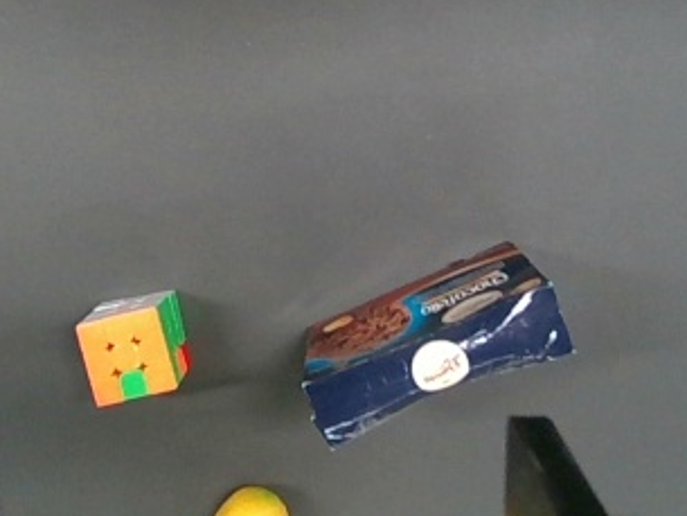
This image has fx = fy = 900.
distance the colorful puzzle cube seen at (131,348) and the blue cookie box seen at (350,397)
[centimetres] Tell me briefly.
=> About 14.3 cm.
